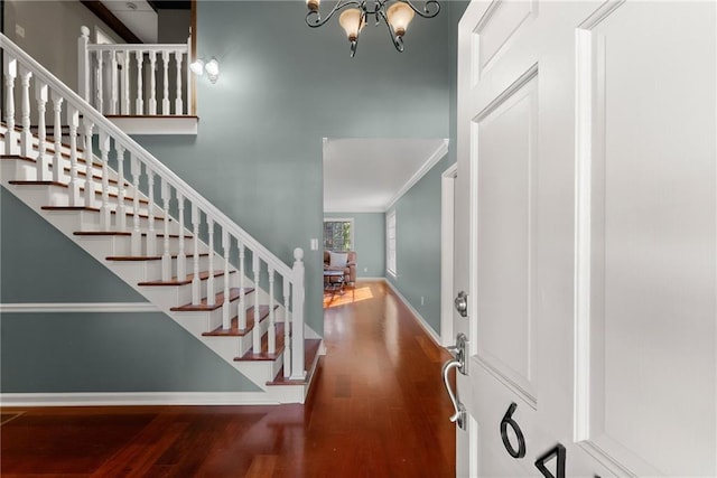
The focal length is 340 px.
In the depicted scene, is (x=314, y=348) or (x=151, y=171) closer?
(x=151, y=171)

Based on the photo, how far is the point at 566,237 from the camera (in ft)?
1.88

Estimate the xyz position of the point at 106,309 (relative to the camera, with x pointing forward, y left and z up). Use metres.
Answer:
(2.40, 1.75, -0.49)

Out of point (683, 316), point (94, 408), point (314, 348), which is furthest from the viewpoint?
point (314, 348)

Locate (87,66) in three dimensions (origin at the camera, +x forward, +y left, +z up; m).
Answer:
(3.29, 2.58, 1.64)

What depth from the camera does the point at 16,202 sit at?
232cm

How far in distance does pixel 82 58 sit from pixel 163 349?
2895 millimetres

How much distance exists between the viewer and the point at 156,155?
10.9ft

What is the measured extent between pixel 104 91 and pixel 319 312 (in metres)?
3.12

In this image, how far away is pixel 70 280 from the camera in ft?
7.80

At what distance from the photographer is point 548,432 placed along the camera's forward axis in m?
0.62

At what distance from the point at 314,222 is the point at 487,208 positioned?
261 cm

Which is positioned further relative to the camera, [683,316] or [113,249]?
[113,249]

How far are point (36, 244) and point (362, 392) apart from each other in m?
2.51

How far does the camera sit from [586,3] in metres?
0.55

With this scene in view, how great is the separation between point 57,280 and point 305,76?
262 cm

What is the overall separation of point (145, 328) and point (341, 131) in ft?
7.69

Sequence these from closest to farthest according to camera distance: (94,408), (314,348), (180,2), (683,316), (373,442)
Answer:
(683,316)
(373,442)
(94,408)
(314,348)
(180,2)

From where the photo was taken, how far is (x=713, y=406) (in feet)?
1.22

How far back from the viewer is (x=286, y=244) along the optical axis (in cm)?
337

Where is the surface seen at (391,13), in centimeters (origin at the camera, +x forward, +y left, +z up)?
(208, -20, 136)

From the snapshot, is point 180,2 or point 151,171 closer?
point 151,171

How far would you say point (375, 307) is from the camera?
6.04 metres
